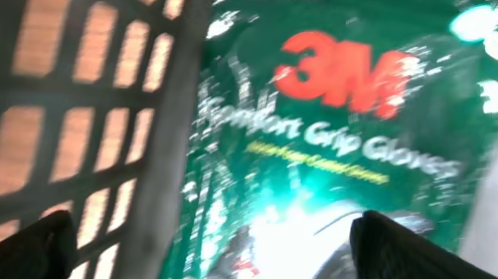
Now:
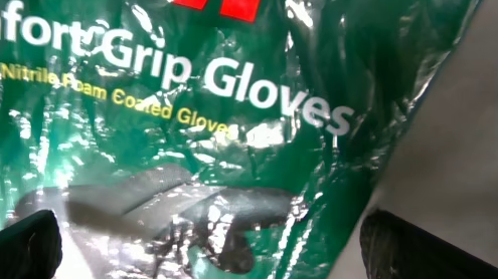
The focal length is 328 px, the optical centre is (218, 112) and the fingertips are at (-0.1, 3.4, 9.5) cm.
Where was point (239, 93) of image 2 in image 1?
[389, 155]
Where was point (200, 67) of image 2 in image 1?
[365, 141]
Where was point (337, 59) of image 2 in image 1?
[439, 135]
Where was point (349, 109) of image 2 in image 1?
[457, 162]
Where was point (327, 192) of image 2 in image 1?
[447, 210]
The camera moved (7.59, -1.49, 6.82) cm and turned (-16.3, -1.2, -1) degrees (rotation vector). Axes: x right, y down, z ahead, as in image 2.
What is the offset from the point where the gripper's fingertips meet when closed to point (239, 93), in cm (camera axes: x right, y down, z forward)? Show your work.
In image 1: (389, 155)
Lens distortion: small
Without the rotation = (389, 155) rotated by (16.3, 1.2, 1) degrees = (398, 64)
Disparity in x = 398 - 239 = 159 px
Pixels from centre = 398 - 218 = 180 px
Depth = (focal length × move right - pixels from centre × move ahead) / disparity = (328 × 7.59 - 180 × 6.82) / 159 = (2489.52 - 1227.6) / 159 = 1261.92 / 159 = 7.9 cm
Right of the camera = (x - centre x) × depth / focal length = (239 - 218) × 7.9 / 328 = 0.5 cm
Down from the camera = (y - centre y) × depth / focal length = (93 - 112) × 7.9 / 328 = -0.5 cm
From the fingertips = (right, down, depth) - fingertips = (0.5, -0.5, 7.9) - (-0.1, 3.4, 9.5) = (0.6, -3.9, -1.6) cm
Between the fingers? no
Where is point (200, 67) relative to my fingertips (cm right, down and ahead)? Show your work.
In image 1: (365, 141)
Lens distortion: small
Without the rotation = (365, 141) rotated by (16.3, 1.2, 1) degrees = (376, 49)
Disparity in x = 376 - 200 = 176 px
Pixels from centre = 376 - 218 = 158 px
Depth = (focal length × move right - pixels from centre × move ahead) / disparity = (328 × 7.59 - 158 × 6.82) / 176 = (2489.52 - 1077.56) / 176 = 1411.96 / 176 = 8.0 cm
Right of the camera = (x - centre x) × depth / focal length = (200 - 218) × 8.0 / 328 = -0.4 cm
Down from the camera = (y - centre y) × depth / focal length = (67 - 112) × 8.0 / 328 = -1.1 cm
From the fingertips = (right, down, depth) - fingertips = (-0.4, -1.1, 8.0) - (-0.1, 3.4, 9.5) = (-0.3, -4.5, -1.5) cm
Between the fingers? no
